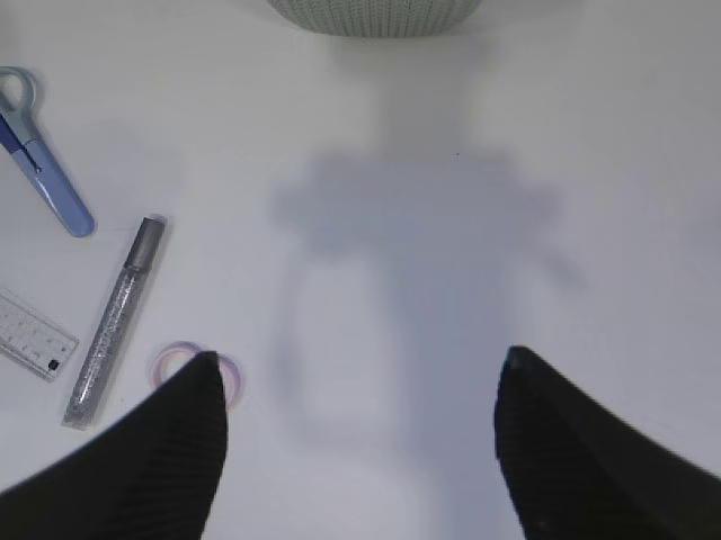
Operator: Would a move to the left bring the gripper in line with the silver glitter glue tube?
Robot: Yes.
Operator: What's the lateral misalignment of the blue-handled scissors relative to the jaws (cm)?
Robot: left 20.5
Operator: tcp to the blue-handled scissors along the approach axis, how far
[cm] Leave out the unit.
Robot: 25.0
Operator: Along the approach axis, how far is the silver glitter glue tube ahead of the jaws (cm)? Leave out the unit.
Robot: 19.1
